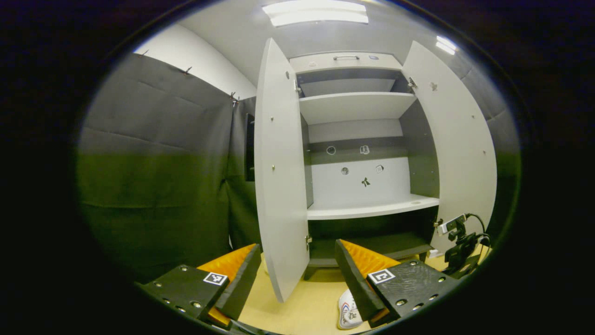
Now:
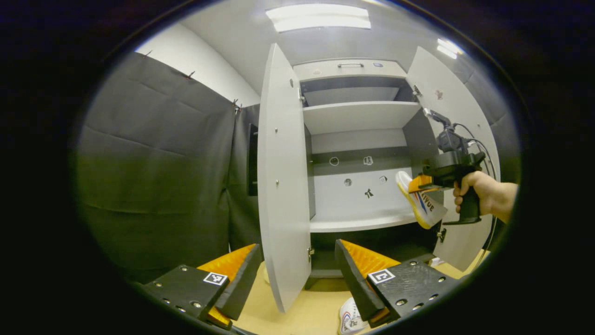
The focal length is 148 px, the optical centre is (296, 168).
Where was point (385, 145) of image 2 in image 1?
[381, 135]
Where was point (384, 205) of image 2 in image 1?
[380, 194]
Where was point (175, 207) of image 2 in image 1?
[175, 200]
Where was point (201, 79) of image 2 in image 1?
[199, 74]
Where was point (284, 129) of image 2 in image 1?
[280, 118]
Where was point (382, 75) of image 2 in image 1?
[378, 67]
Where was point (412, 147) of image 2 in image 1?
[408, 137]
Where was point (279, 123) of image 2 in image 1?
[275, 112]
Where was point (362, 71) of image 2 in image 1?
[358, 64]
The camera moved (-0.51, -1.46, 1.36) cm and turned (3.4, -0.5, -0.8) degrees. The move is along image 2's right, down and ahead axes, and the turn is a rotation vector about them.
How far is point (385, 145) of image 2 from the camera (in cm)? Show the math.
Same point in image 1: (381, 135)
Lens distortion: too large to triangulate
Depth by eye ≈ 62.0 cm
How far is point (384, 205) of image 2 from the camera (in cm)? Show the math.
Same point in image 1: (380, 194)
Lens distortion: too large to triangulate
Depth by eye ≈ 59.0 cm
